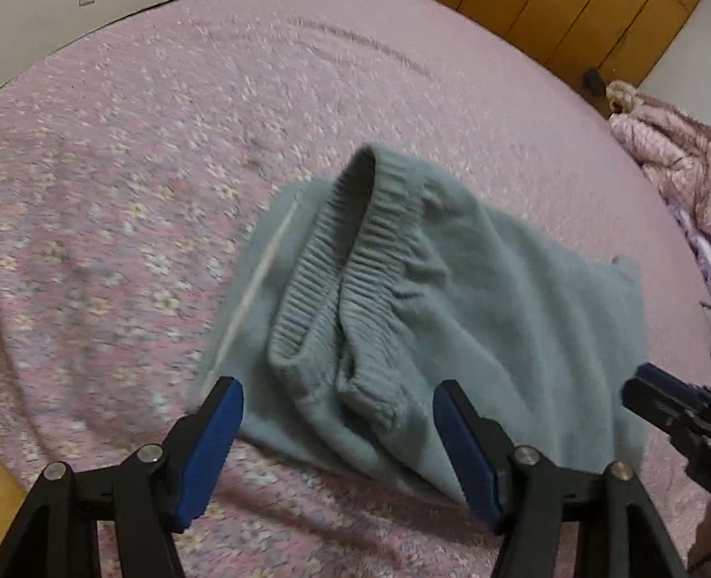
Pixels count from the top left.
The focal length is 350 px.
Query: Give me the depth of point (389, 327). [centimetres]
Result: about 14.9 cm
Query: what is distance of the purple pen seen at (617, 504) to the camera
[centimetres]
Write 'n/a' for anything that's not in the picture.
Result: n/a
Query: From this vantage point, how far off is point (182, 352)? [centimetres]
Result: about 13.1 cm
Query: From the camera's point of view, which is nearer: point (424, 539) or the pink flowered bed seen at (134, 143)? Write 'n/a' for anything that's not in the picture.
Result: point (424, 539)
